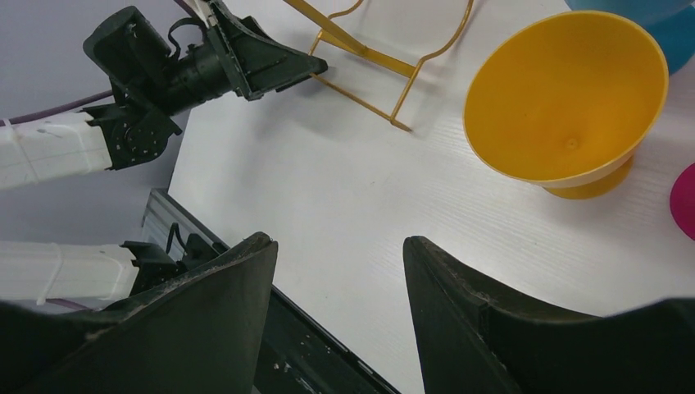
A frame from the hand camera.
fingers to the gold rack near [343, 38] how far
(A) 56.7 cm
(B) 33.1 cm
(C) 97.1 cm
(B)
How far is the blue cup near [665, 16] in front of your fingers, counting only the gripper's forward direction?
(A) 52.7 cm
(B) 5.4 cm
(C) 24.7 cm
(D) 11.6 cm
(D)
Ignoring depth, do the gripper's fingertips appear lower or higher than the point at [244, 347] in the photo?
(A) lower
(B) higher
(B)
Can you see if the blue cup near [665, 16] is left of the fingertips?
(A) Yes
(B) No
(B)
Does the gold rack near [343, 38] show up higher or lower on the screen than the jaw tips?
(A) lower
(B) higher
(B)
